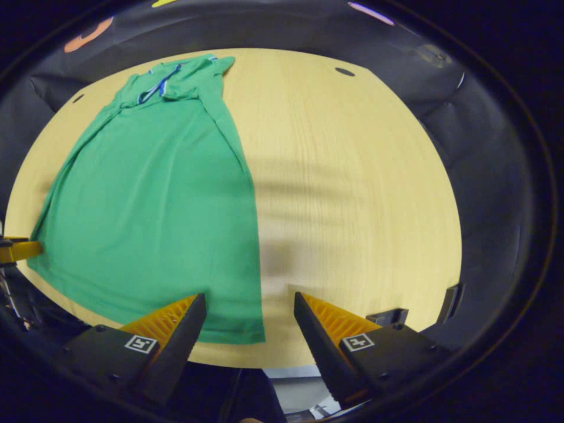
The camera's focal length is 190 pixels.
How much distance separates the camera from the spot at 237,355? In centimeters, please. Reply in plain English. -> The distance between the lens and the spot at 237,355 is 12.4 cm.
Does the gap between the lens and the spot at 268,130 exceed 30 cm? Reply YES or NO. -> NO
Give an estimate of the distance between the spot at 237,355 and the spot at 189,159. In centimeters, please. Reply in plain English. -> The direct distance between the spot at 237,355 and the spot at 189,159 works out to 23.5 cm.
the depth at the spot at 189,159? In centimeters, please. Reply in plain English. -> The spot at 189,159 is at a depth of 18.0 cm.
Camera-to-spot at 252,185 range? In centimeters, please. Reply in plain English. -> From where the picture was taken, the spot at 252,185 is about 18.0 cm away.
Estimate the distance that separates the spot at 185,136 and the spot at 268,130. In centimeters, please. Reply in plain English. -> The vector from the spot at 185,136 to the spot at 268,130 has a length of 10.1 cm.
Check whether the spot at 308,80 lies at a greater depth than the spot at 185,136. Reply YES or NO. -> YES
Is it more than 9 cm from the camera to the spot at 349,238? Reply YES or NO. -> YES
